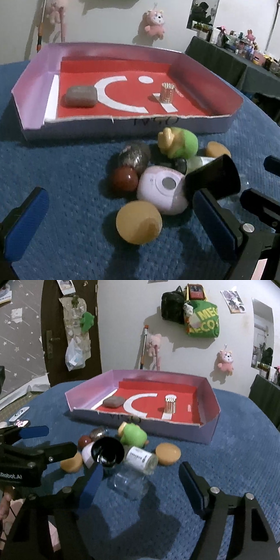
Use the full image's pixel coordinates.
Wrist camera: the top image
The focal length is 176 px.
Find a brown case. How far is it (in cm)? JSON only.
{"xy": [80, 96], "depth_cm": 25.2}
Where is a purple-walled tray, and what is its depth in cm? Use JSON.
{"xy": [36, 92], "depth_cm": 25.7}
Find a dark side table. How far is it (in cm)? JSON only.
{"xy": [249, 69], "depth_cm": 85.9}
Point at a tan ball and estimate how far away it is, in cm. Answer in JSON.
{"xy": [139, 223], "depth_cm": 12.7}
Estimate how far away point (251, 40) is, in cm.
127.7
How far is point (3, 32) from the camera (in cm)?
94.8
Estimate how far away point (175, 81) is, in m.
0.377
